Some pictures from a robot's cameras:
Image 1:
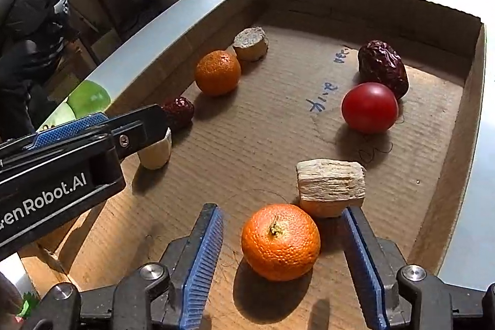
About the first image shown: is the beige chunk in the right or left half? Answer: right
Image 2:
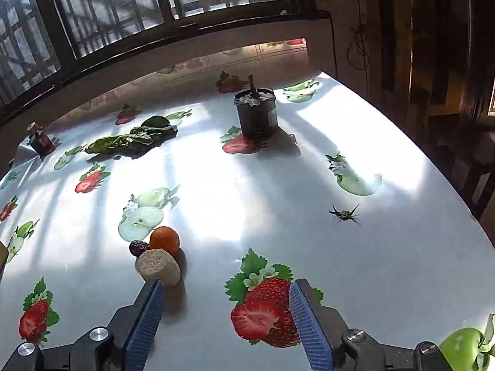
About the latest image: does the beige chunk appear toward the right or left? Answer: left
